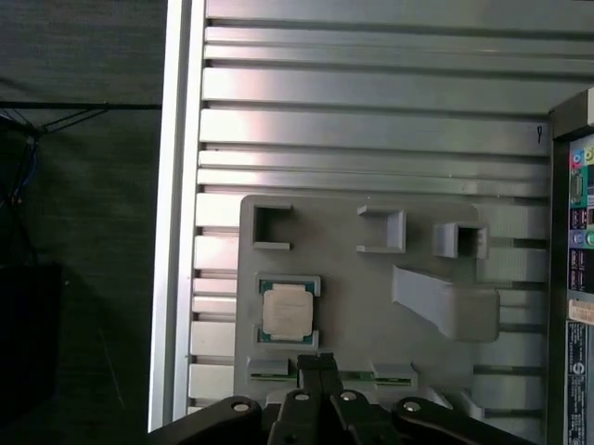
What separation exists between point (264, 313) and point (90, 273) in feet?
3.520

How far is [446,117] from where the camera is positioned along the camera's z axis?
351 mm

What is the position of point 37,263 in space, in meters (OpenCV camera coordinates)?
(-0.826, 0.120, 1.168)

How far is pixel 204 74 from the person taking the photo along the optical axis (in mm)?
350

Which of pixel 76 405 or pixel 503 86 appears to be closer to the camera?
pixel 503 86

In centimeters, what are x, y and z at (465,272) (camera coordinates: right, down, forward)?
(15.6, 4.2, 33.7)

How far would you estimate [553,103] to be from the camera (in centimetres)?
34.6

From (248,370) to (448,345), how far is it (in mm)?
182

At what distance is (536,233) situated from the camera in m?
0.343

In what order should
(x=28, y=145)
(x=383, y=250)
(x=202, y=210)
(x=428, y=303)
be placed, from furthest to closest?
(x=28, y=145) → (x=202, y=210) → (x=383, y=250) → (x=428, y=303)

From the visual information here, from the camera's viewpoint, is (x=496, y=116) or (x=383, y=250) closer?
(x=383, y=250)

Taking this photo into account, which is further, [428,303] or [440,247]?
[440,247]

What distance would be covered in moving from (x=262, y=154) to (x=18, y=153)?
1190 mm

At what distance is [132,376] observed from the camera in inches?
46.24

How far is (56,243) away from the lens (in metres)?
1.186

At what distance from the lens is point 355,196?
13.61 inches

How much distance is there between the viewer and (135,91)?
4.006ft

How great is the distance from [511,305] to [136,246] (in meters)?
1.106

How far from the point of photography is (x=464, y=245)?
323 mm

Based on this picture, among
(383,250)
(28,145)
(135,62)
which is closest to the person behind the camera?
(383,250)

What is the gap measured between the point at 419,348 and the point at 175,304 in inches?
9.07

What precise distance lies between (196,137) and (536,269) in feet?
1.126

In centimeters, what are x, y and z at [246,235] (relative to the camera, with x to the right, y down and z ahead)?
(-4.4, 0.8, 33.7)
